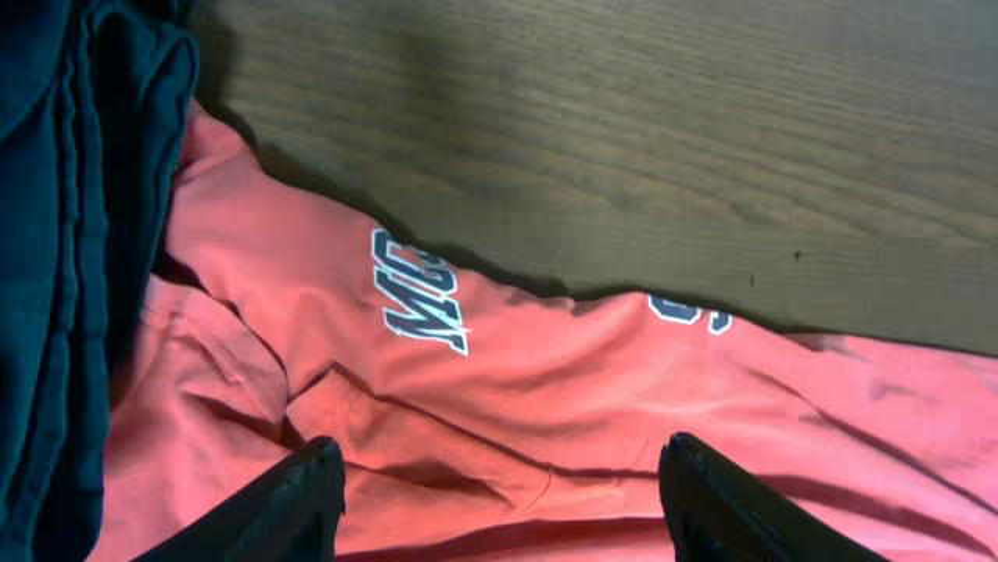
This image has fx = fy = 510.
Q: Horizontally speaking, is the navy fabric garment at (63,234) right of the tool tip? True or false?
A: False
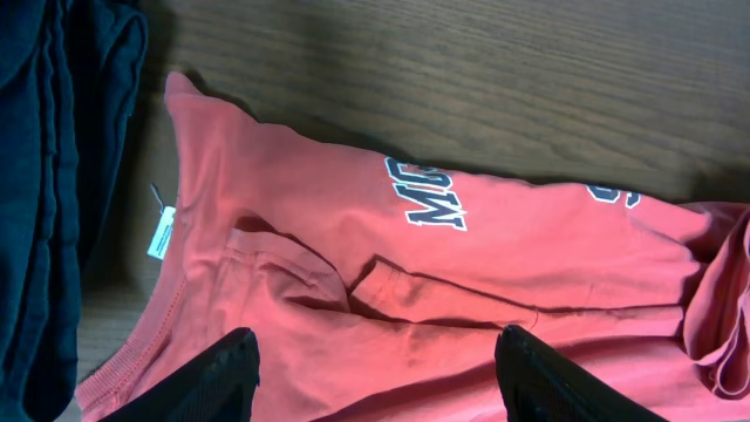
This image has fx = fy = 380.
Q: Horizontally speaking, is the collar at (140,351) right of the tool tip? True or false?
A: False
